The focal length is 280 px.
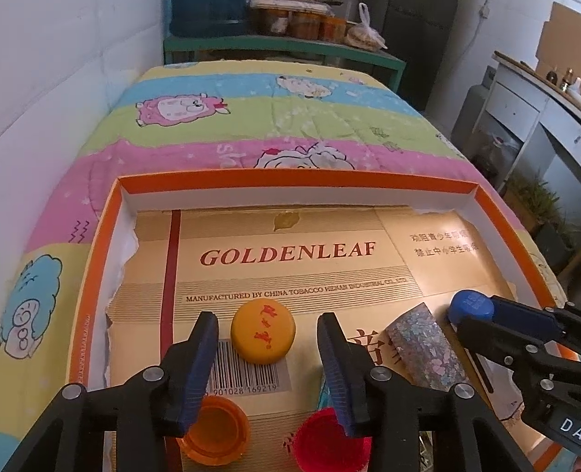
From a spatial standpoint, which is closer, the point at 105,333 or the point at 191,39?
the point at 105,333

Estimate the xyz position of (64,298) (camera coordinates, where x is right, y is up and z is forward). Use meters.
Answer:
(-0.131, -0.036, 0.124)

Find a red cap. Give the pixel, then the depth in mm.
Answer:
[331, 442], 84 mm

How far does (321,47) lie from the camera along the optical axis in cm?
77.0

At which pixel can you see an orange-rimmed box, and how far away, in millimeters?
(288, 176), 186 millimeters

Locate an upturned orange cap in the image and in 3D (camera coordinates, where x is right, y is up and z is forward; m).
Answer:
(213, 434), at (-0.029, -0.080, 0.091)

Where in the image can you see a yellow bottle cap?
(262, 333)

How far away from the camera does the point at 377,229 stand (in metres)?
0.202

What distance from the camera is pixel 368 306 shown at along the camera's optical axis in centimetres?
15.4

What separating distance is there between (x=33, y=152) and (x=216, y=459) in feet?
0.843

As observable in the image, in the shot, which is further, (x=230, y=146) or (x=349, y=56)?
(x=349, y=56)

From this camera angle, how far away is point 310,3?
72.2 cm

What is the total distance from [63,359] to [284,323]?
118 millimetres

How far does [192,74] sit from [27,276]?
0.428 m

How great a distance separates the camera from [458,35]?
4.911 ft

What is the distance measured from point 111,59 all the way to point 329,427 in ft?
1.610

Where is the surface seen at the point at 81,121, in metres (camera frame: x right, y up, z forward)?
(-0.236, 0.136, 0.243)

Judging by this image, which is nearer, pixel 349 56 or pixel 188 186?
pixel 188 186

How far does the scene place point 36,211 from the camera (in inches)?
6.55

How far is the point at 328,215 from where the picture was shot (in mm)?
203

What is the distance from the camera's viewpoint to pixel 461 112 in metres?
1.448
